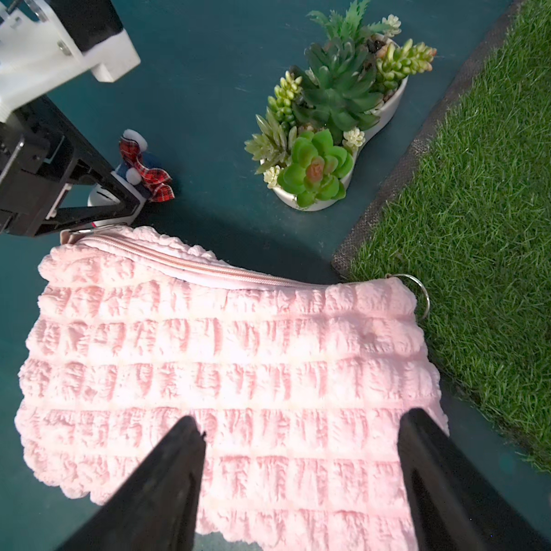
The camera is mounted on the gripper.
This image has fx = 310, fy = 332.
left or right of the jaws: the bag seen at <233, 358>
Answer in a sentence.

In this image, the bag seen at <233, 358> sits on the gripper's left.

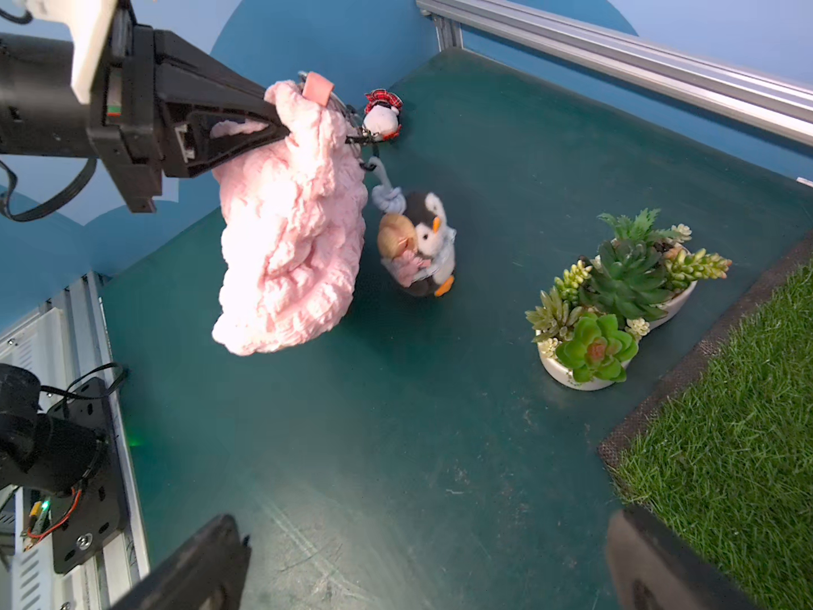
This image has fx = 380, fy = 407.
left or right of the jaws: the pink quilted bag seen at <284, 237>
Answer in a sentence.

In this image, the pink quilted bag seen at <284, 237> sits on the gripper's left.

